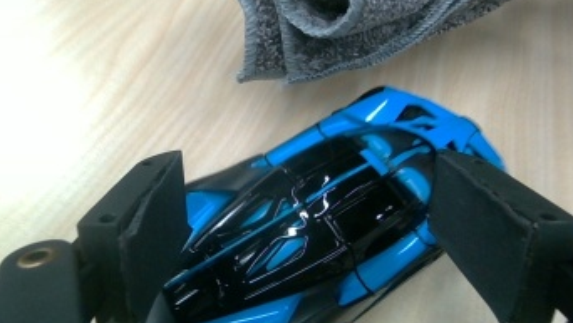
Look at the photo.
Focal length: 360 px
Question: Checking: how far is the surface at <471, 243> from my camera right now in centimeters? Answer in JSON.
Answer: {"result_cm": 8.0}

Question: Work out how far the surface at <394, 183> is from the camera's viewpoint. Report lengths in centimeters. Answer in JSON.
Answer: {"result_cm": 12.5}

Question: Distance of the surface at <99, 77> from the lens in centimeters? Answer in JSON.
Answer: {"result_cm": 19.4}

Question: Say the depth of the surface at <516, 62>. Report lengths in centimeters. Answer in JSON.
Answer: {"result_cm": 21.0}

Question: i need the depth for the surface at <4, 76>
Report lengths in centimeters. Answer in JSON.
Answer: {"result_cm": 19.4}

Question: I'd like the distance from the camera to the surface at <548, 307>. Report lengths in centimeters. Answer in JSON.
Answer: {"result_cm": 6.8}

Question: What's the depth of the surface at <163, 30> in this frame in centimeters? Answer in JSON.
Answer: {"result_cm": 21.9}

